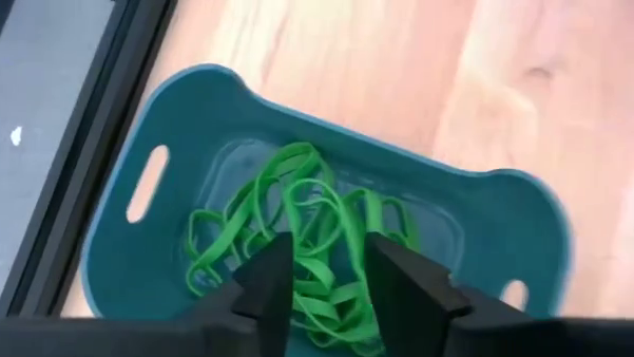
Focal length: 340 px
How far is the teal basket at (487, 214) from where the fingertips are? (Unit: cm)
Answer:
about 7.4 cm
